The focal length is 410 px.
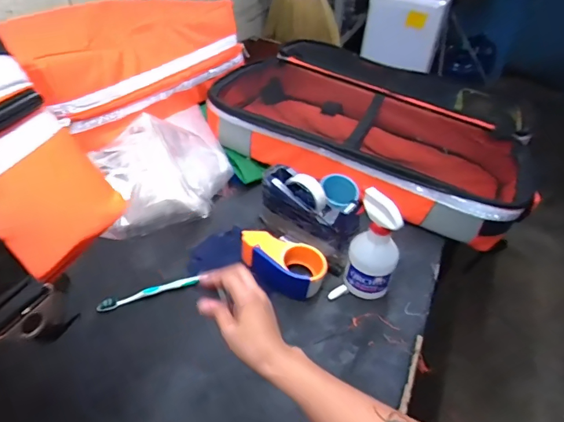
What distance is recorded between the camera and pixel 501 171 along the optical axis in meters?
0.940

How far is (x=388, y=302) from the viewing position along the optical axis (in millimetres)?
703

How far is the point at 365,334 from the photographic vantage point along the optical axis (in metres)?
0.658

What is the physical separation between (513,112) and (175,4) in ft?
3.057

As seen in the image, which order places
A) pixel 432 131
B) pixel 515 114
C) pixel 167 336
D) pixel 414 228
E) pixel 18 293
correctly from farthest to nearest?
pixel 515 114 > pixel 432 131 > pixel 414 228 > pixel 167 336 > pixel 18 293

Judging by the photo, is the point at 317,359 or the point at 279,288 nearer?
the point at 317,359

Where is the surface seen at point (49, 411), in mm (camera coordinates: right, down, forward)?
(-316, 273, 563)

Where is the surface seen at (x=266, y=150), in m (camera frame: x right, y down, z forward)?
(-0.034, -0.135, 0.915)

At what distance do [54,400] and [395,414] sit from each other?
464mm

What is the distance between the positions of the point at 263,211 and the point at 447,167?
42.6cm

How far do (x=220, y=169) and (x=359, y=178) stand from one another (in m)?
0.290

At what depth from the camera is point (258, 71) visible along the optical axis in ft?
3.377

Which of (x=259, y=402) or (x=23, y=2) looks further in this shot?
(x=23, y=2)

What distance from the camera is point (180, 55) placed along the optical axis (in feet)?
3.258

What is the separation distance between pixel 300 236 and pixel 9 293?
0.566m

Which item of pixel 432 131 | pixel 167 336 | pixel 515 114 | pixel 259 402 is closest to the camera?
pixel 259 402

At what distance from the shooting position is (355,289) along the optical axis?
0.714 metres

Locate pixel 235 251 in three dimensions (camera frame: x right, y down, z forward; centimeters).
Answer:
(-8.6, 7.6, 77.5)

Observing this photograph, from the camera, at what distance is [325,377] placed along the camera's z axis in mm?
436

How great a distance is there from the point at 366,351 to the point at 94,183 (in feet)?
1.558

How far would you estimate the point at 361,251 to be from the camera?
0.663 meters

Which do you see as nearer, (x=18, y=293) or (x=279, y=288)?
(x=18, y=293)

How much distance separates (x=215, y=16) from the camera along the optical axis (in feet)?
3.572
